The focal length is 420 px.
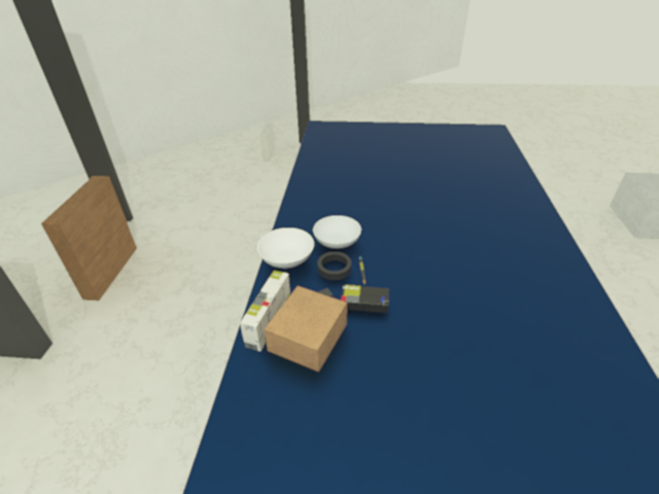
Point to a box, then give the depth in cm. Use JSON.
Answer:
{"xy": [265, 310], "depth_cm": 97.8}

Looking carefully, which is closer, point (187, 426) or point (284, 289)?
point (284, 289)

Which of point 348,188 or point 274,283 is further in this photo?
point 348,188

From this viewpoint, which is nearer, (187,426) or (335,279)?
(335,279)

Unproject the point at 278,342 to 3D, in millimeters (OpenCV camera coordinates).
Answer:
(-116, 218, 950)

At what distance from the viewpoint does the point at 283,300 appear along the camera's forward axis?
1081 millimetres

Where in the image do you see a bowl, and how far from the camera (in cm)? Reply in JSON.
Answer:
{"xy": [337, 232], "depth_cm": 135.5}

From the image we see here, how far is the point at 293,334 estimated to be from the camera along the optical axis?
3.053ft

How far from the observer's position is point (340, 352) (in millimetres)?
988

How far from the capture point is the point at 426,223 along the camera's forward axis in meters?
1.391

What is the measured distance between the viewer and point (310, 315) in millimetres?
975

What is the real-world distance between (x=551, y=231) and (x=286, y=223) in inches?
34.08

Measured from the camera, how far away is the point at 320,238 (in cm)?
131.8

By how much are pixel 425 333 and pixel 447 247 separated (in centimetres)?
36.3

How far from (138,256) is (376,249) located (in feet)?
6.031

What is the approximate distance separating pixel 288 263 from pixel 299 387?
36.8 centimetres

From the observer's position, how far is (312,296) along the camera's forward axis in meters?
1.023

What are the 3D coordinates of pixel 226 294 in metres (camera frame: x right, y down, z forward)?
(-0.570, 0.264, 2.294)

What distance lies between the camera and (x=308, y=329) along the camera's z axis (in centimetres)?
94.2
